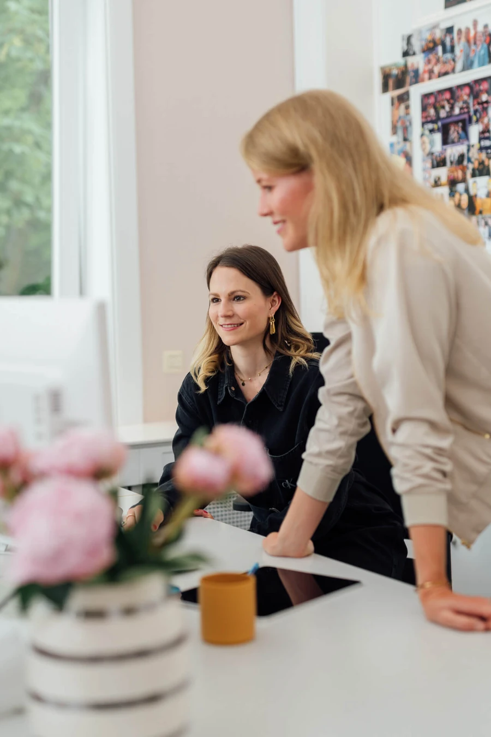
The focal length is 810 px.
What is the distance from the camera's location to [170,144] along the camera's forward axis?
3.18 meters

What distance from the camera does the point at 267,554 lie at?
4.70ft

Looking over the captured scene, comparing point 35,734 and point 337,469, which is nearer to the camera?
point 35,734

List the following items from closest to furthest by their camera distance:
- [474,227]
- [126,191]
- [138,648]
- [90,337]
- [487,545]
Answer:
[138,648], [90,337], [474,227], [487,545], [126,191]

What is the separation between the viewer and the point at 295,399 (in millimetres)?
1909

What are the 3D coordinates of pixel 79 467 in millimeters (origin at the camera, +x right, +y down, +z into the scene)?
(-127, 75, 619)

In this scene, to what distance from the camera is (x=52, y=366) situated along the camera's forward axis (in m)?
0.98

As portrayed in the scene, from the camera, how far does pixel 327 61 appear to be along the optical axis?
3373 mm

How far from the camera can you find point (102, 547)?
552 mm

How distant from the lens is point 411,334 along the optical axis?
1.09 metres

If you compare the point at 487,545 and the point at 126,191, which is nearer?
the point at 487,545

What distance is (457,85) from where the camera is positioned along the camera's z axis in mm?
3109

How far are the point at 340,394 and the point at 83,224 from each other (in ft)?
6.97

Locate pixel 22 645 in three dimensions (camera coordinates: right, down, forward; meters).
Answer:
(-0.24, 0.30, 0.88)

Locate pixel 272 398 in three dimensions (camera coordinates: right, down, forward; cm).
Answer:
(6, 7, 192)

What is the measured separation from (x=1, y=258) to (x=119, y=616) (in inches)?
104

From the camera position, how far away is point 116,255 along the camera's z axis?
10.1 feet

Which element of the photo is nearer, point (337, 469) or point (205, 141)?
point (337, 469)

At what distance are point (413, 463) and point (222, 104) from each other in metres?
2.53

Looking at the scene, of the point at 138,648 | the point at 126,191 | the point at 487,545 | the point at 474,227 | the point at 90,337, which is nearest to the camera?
the point at 138,648

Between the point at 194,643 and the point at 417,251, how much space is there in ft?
1.94

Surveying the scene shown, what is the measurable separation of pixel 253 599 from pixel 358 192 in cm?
57

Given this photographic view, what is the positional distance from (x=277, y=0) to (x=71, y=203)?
1.25 meters
